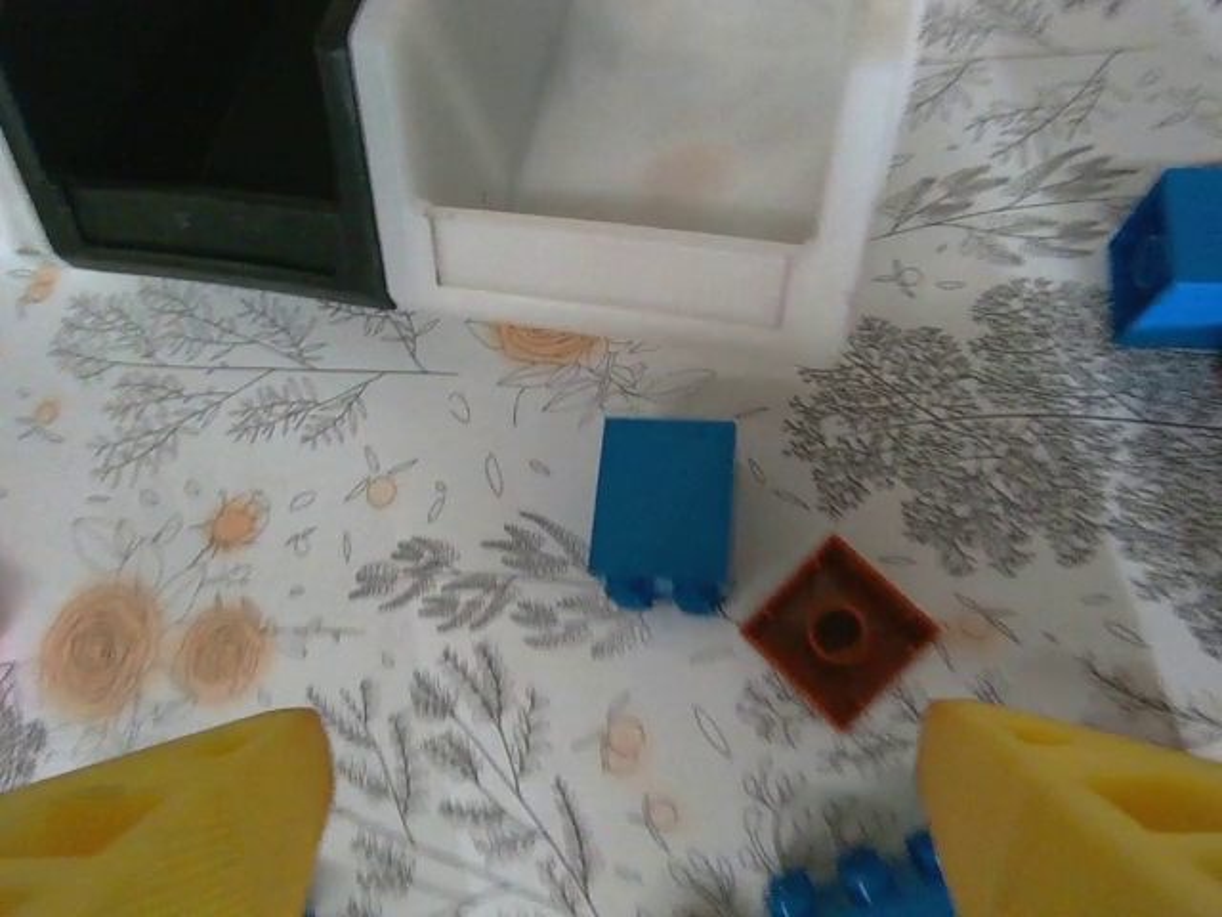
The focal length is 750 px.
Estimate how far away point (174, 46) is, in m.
0.25
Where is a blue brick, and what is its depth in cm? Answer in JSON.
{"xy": [871, 887], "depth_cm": 14.2}
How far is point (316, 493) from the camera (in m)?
0.23
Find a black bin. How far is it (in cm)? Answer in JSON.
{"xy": [184, 132], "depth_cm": 25.8}
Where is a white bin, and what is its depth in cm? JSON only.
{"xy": [659, 170], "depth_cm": 23.6}
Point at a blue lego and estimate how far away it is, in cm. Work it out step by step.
Location: (663, 505)
Edge pixels: (594, 511), (732, 519)
Size in pixels = √((732 - 594)² + (519 - 511)²) = 138 px
Actual size ≈ 3.2 cm
Distance = focal length · actual size / size in pixels = 750 · 3.2 / 138 = 17.4 cm
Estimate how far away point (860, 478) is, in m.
0.20
